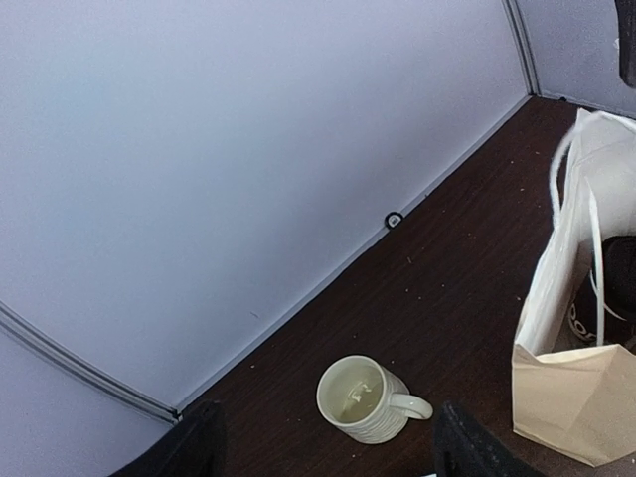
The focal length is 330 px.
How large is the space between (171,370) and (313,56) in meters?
0.63

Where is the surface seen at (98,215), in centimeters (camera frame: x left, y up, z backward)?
(34.1, 4.9, -41.9)

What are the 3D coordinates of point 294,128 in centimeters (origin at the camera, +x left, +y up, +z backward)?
(5.1, 19.0, -50.8)

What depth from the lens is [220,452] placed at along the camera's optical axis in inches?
3.48

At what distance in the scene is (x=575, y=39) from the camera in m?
0.50

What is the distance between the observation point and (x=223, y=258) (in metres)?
0.55

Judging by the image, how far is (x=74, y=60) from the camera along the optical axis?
0.31 metres

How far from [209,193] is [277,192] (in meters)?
0.11

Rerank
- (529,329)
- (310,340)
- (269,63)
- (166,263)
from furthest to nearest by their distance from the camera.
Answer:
(310,340) → (166,263) → (269,63) → (529,329)

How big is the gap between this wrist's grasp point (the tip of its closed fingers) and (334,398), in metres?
0.34

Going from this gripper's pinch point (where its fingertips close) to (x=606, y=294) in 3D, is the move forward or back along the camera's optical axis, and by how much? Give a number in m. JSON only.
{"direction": "forward", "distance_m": 0.133}

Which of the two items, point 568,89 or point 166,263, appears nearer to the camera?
point 166,263

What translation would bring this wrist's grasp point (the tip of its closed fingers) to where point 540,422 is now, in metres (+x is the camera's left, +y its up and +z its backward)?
(-0.187, -0.101, -0.132)

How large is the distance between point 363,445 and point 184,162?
0.47 metres

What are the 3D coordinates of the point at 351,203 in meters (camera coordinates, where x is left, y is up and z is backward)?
(-0.045, 0.083, -0.616)

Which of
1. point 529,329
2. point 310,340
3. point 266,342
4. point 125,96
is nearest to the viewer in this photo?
point 529,329

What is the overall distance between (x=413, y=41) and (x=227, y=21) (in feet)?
1.11

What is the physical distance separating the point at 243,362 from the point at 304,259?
0.751 ft

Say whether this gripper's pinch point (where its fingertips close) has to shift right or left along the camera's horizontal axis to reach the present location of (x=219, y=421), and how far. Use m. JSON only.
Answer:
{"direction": "left", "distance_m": 0.035}

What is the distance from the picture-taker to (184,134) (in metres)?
0.43

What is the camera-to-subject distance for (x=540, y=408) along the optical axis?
19.8 cm

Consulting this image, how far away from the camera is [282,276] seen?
614 millimetres

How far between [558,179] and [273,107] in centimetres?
50.6

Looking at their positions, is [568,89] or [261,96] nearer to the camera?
[261,96]

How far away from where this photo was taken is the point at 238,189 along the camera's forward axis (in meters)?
0.51

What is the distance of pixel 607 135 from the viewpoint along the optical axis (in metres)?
0.19
